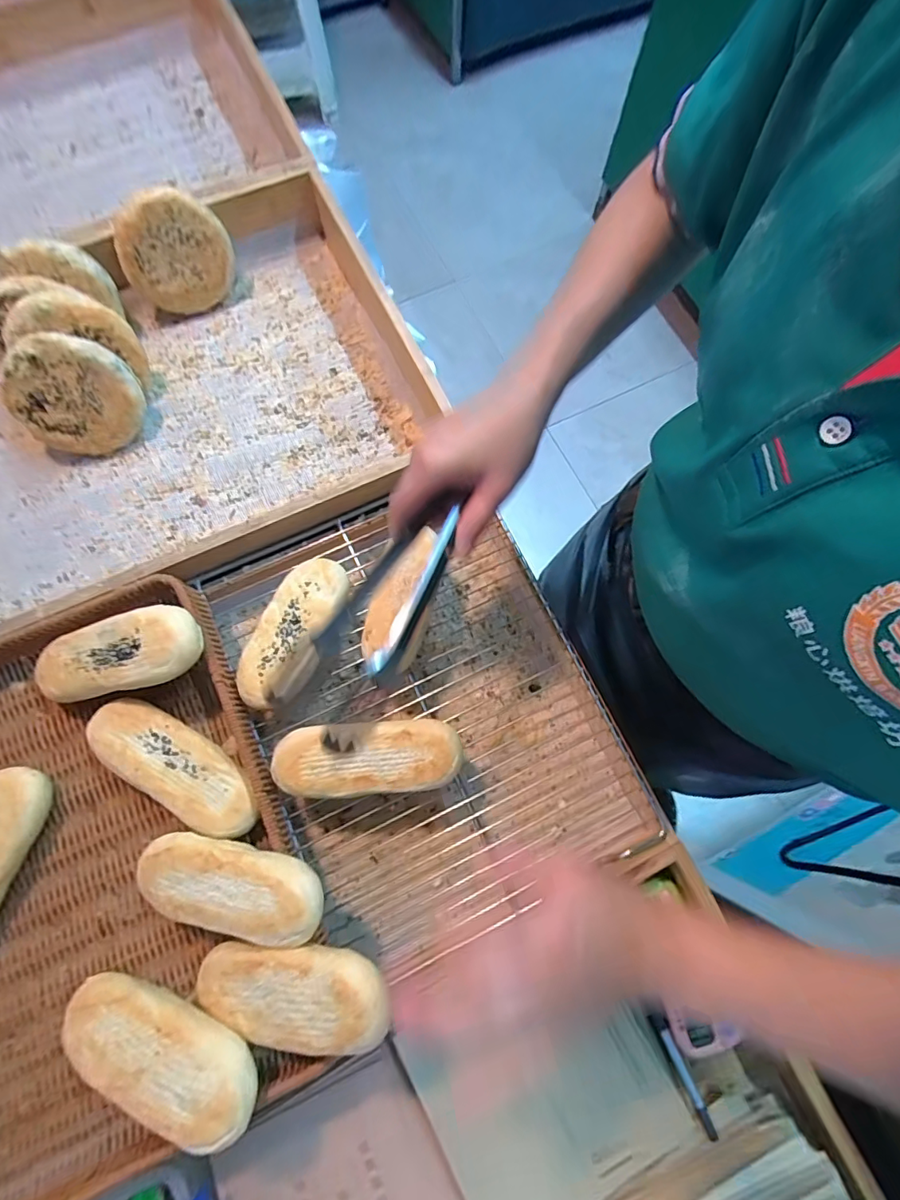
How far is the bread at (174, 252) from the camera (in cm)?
56.7
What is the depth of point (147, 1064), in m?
0.34
